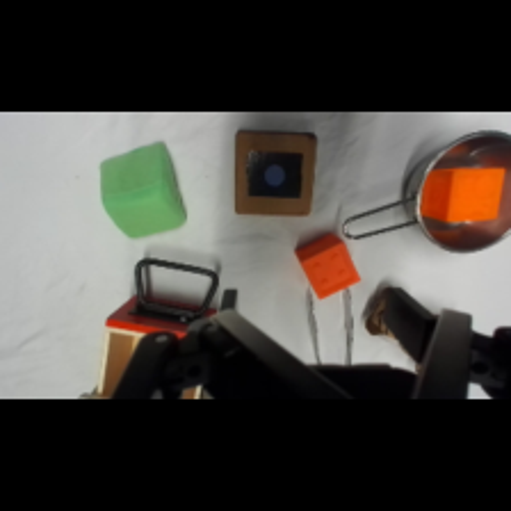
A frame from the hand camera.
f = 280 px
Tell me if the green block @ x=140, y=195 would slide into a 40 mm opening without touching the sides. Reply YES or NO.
NO

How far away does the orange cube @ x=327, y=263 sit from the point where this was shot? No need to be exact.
33 cm

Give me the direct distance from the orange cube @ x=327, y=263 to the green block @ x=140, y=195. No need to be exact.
23 cm

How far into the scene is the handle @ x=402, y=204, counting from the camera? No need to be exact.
35 cm

